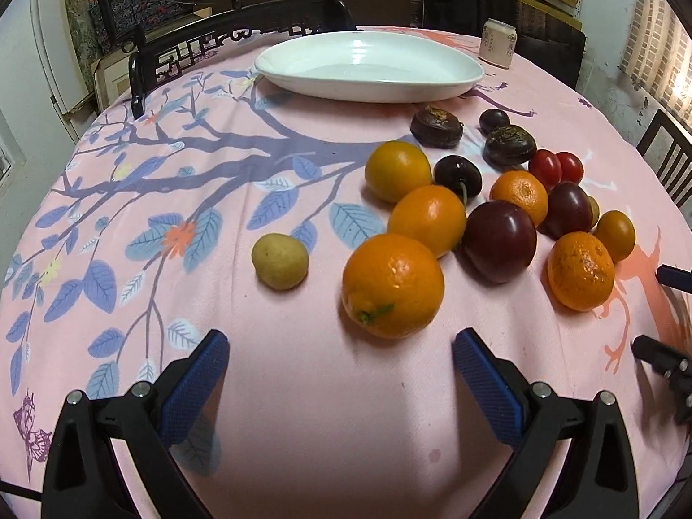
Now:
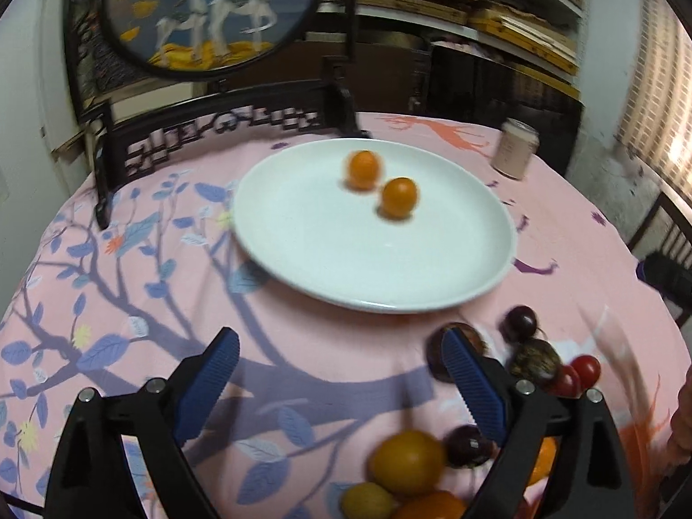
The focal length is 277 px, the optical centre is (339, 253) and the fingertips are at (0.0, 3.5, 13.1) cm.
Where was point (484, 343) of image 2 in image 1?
[462, 124]
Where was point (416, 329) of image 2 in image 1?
[403, 118]
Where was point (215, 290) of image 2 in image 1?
[243, 111]
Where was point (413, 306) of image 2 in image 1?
[398, 82]
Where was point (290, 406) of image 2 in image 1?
[302, 156]
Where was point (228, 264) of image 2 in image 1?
[252, 98]
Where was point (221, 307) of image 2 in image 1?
[247, 118]
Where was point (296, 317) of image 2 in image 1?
[307, 114]
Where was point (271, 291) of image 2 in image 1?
[287, 105]
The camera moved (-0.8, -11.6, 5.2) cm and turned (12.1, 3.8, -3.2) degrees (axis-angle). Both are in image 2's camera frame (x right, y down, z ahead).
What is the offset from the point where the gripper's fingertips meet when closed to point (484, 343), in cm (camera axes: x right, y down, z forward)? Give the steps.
Same point in image 1: (462, 124)
Lens distortion: too large to triangulate
Depth ≈ 16.2 cm
Right of the camera ≈ 9.9 cm
Down from the camera ≈ 6.1 cm
From the fingertips = (right, down, depth) - fingertips = (9.9, 6.1, 16.2) - (0.0, 3.5, 13.1) = (9.9, 2.6, 3.1) cm
Is that point where the fingertips would close? no
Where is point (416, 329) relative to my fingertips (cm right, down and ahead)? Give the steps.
Same point in image 1: (403, 118)
Lens distortion: too large to triangulate
Depth ≈ 17.9 cm
Right of the camera ≈ 5.3 cm
Down from the camera ≈ 5.3 cm
From the fingertips = (right, down, depth) - fingertips = (5.3, 5.3, 17.9) - (0.0, 3.5, 13.1) = (5.3, 1.8, 4.8) cm
Is that point where the fingertips would close? no
